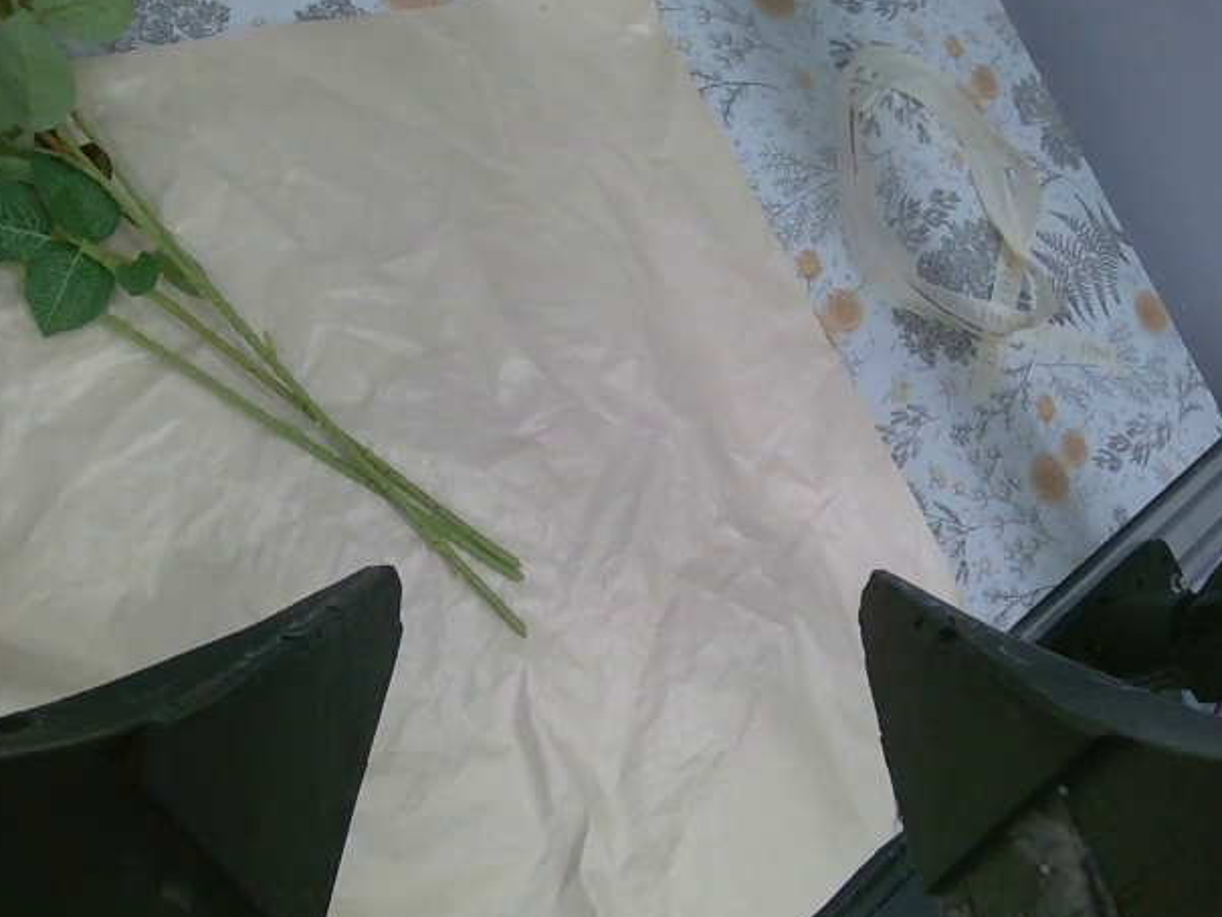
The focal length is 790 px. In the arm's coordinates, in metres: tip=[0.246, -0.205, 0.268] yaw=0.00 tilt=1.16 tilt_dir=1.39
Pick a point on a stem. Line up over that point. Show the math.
Stem: at (122, 326)
Going straight down, the gripper lands at: (422, 648)
Offset right in the image ≈ -0.142 m
Offset up in the image ≈ 0.132 m
Image right, in the arm's axes = (cos(yaw), sin(yaw)) = (cos(0.00), sin(0.00)) = (1.000, 0.000)
Image up, in the arm's axes = (-sin(yaw), cos(yaw)) = (0.000, 1.000)
Move = offset right × image right + offset up × image up = -0.142 × (1.000, 0.000) + 0.132 × (0.000, 1.000) = (-0.142, 0.132) m
New position = tip + move = (0.246, -0.205) + (-0.142, 0.132) = (0.104, -0.073) m
Distance to move = √((-0.142)² + 0.132²) = 0.194 m
Lined up already (within 0.02 m)? 0.194 ≥ 0.02, so no
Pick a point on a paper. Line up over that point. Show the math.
Paper: at (485, 219)
Going straight down, the gripper lands at: (422, 648)
Offset right in the image ≈ 0.015 m
Offset up in the image ≈ 0.231 m
Image right, in the arm's axes = (cos(yaw), sin(yaw)) = (cos(0.00), sin(0.00)) = (1.000, 0.000)
Image up, in the arm's axes = (-sin(yaw), cos(yaw)) = (0.000, 1.000)
Move = offset right × image right + offset up × image up = 0.015 × (1.000, 0.000) + 0.231 × (0.000, 1.000) = (0.015, 0.231) m
New position = tip + move = (0.246, -0.205) + (0.015, 0.231) = (0.261, 0.026) m
Distance to move = √(0.015² + 0.231²) = 0.231 m
Lined up already (within 0.02 m)? 0.231 ≥ 0.02, so no
